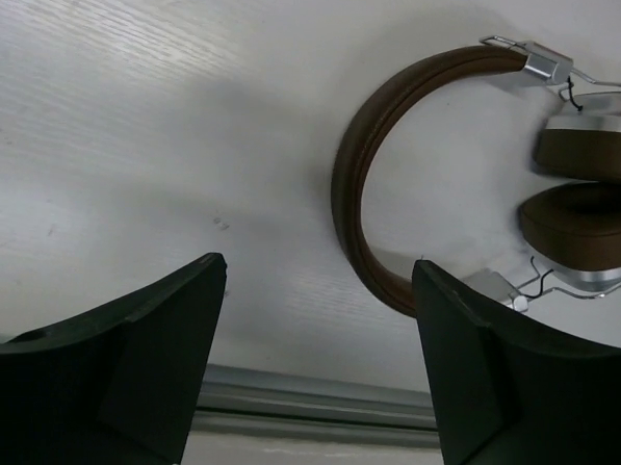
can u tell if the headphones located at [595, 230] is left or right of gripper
Right, as far as I can tell.
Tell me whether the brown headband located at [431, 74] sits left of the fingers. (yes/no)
No.
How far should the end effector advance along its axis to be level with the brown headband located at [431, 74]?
9.5 centimeters from the fingertips.
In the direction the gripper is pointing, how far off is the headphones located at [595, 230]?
Looks like 5.0 centimeters.
